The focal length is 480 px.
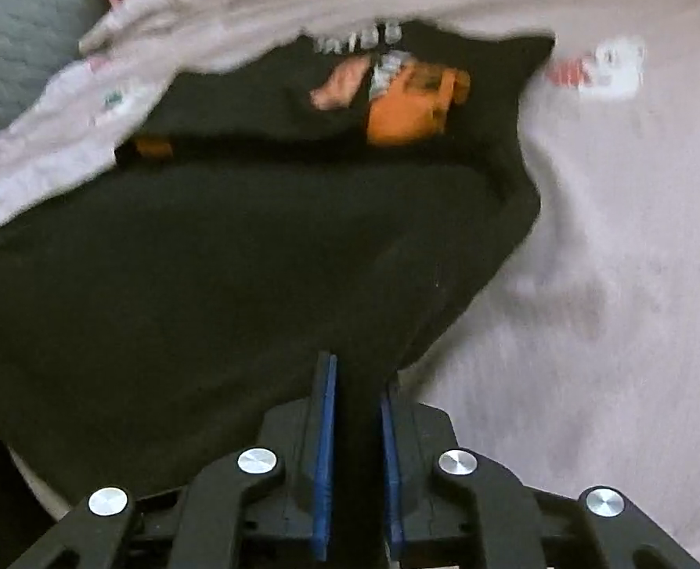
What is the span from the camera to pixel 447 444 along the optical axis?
89mm

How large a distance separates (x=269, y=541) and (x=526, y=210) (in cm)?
20.6

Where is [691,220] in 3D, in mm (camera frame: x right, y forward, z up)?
(174, 199, 30)

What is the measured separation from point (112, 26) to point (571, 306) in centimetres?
93.0

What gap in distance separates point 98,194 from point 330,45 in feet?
0.895

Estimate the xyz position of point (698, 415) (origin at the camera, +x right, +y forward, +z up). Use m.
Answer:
(0.131, 0.142, -0.052)

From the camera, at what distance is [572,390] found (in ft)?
0.557

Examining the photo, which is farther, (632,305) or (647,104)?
(647,104)

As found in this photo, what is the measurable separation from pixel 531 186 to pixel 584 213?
3.3 centimetres

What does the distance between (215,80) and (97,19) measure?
0.679 metres

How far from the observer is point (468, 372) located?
0.627 ft

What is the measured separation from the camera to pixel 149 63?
2.049ft

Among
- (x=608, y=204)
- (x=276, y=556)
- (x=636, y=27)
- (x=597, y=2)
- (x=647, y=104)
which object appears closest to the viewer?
(x=276, y=556)

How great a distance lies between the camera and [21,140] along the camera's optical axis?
2.033ft

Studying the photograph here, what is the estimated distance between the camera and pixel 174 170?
377mm

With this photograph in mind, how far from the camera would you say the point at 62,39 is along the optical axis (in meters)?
0.790

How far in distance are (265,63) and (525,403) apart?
438 millimetres

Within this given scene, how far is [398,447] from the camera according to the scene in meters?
0.088

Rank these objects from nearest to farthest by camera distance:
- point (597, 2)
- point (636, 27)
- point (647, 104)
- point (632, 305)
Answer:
point (632, 305) < point (647, 104) < point (636, 27) < point (597, 2)

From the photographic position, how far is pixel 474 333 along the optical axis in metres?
0.202

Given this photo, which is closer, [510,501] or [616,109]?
[510,501]

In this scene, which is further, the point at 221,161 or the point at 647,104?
the point at 221,161

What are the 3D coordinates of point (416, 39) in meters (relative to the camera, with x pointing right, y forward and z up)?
(0.062, 0.405, 0.228)
